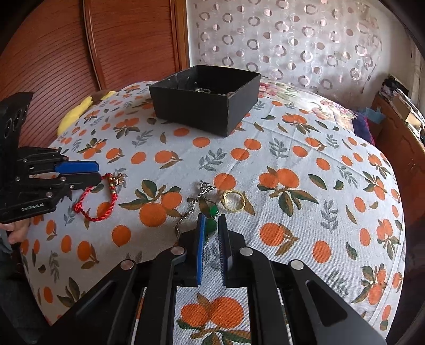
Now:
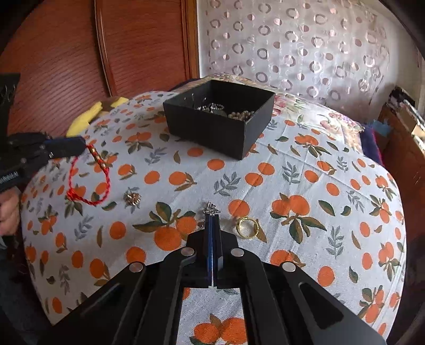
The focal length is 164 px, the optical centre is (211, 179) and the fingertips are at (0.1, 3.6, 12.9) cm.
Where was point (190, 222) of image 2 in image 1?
[175, 197]
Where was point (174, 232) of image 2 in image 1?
[159, 207]
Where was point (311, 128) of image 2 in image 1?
[299, 108]
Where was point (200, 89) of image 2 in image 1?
[185, 72]
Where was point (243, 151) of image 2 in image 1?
[228, 128]
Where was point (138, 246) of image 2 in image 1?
[123, 224]
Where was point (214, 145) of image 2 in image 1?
[199, 123]
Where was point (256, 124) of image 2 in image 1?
[241, 101]
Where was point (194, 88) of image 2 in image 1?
[180, 72]
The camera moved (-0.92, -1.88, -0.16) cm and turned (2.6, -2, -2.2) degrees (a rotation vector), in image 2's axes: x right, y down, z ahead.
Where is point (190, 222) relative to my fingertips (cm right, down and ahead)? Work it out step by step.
Match in image 1: (175, 197)
Lens distortion: small
With the camera's turn undone = (175, 197) rotated by (-2.6, 2, 2.2) degrees = (180, 203)
Disparity in y = 203 - 222 = -19 px
Pixels from centre = 203 - 179 = 24 px
Depth = (focal length * move down - pixels from centre * move ahead) / disparity = (164 * (-1.88) - 24 * (-0.16)) / (-19) = (-308.32 - (-3.84)) / (-19) = -304.48 / (-19) = 16.0 cm
Right of the camera ≈ -2.2 cm
Down from the camera ≈ 4.3 cm
Offset = (right, down, depth) - fingertips = (-2.2, 4.3, 16.0) - (0.1, 3.6, 12.9) = (-2.3, 0.7, 3.1) cm
Between the fingers? no
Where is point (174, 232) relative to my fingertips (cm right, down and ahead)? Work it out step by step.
Match in image 1: (159, 207)
Lens distortion: small
With the camera's turn undone = (159, 207) rotated by (-2.6, 2, 2.2) degrees = (164, 212)
Disparity in y = 212 - 232 = -20 px
Pixels from centre = 212 - 179 = 33 px
Depth = (focal length * move down - pixels from centre * move ahead) / disparity = (164 * (-1.88) - 33 * (-0.16)) / (-20) = (-308.32 - (-5.28)) / (-20) = -303.04 / (-20) = 15.2 cm
Right of the camera ≈ -3.6 cm
Down from the camera ≈ 5.2 cm
Offset = (right, down, depth) - fingertips = (-3.6, 5.2, 15.2) - (0.1, 3.6, 12.9) = (-3.7, 1.6, 2.3) cm
Between the fingers? no
